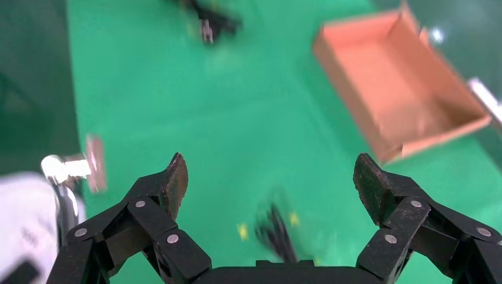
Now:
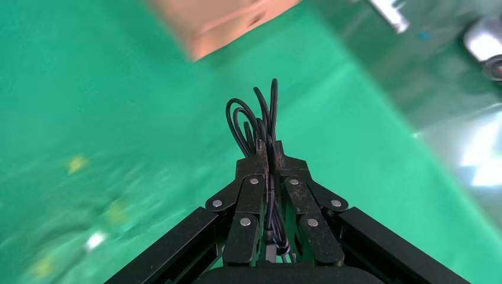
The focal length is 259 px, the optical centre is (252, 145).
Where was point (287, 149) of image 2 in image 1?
hidden
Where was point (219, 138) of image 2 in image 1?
hidden
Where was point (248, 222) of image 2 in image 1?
on the gripper
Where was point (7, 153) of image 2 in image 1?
[255, 198]
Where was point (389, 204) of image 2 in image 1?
out of view
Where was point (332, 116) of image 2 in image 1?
hidden
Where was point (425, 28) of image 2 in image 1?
out of view
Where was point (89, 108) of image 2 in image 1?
[304, 181]
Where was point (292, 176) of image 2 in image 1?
on the gripper
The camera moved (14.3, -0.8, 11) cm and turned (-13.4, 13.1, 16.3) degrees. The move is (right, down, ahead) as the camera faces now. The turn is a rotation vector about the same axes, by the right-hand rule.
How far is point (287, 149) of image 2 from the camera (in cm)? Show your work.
In image 1: hidden, so can't triangulate
Depth by eye ≈ 28.3 cm
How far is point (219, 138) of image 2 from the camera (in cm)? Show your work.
In image 1: hidden, so can't triangulate
Depth by eye ≈ 26.6 cm
